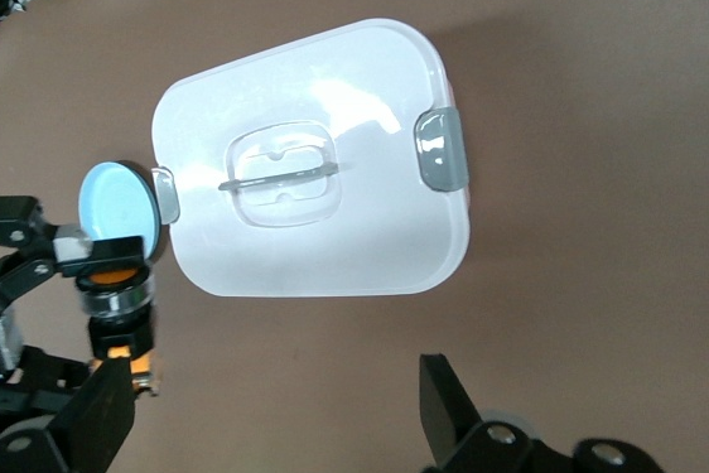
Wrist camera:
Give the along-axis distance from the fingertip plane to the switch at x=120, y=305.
6.7 inches forward.
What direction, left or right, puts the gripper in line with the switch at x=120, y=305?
Going by the photo, left.
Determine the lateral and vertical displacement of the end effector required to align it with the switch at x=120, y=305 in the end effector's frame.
Move 4.6 inches left and 1.6 inches down.
